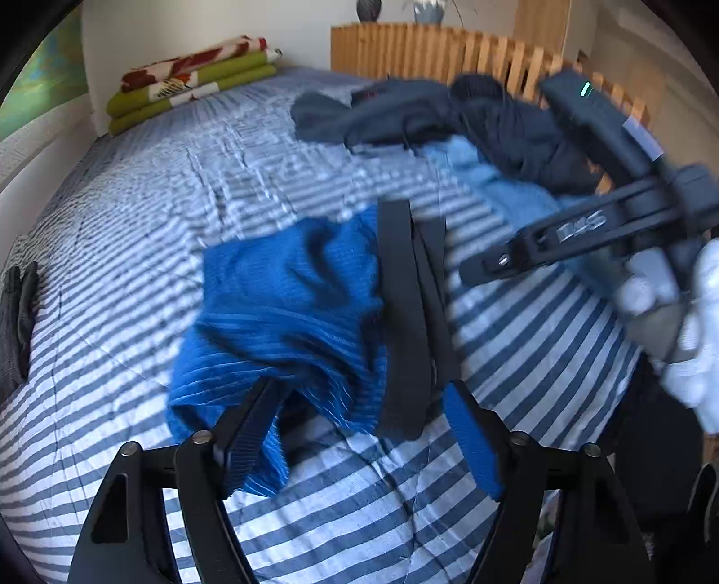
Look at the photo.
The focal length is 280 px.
Pixel (517, 363) has a depth from the camera of 19.0 centimeters.
In the comparison between pixel (467, 171) and pixel (543, 353), the closer to the camera is pixel (543, 353).
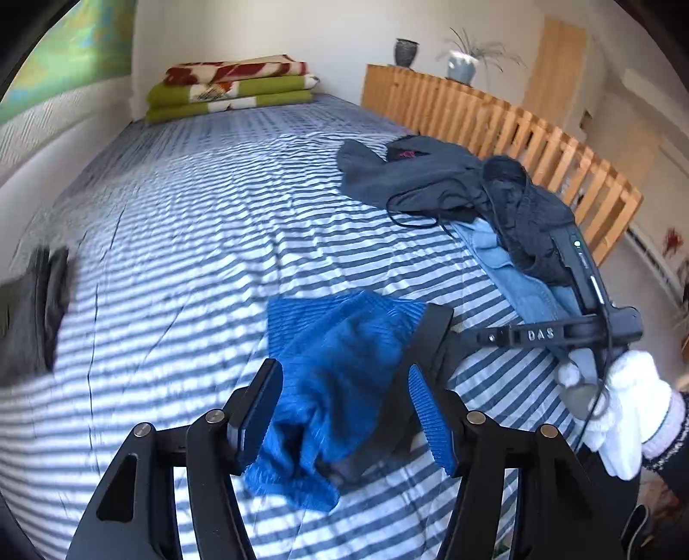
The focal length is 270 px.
Pixel (330, 86) has a depth from the camera of 145.6 centimeters.
In the comparison between pixel (412, 344) and pixel (415, 241), the closer to the camera is pixel (412, 344).
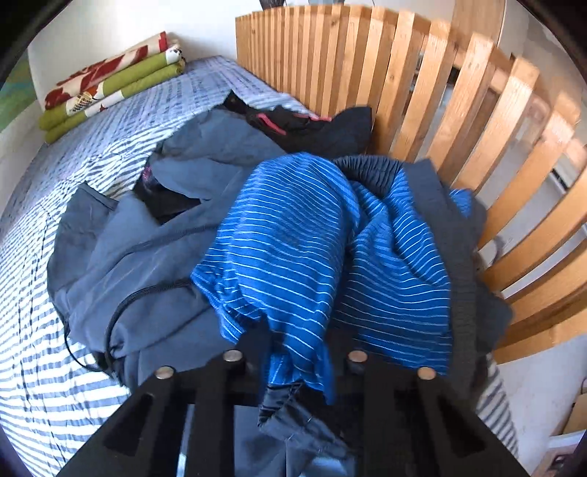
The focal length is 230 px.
Pixel (290, 378) has a depth from the camera of 9.7 centimeters.
In the comparison between pixel (163, 232) and pixel (272, 129), the closer to the camera is pixel (163, 232).
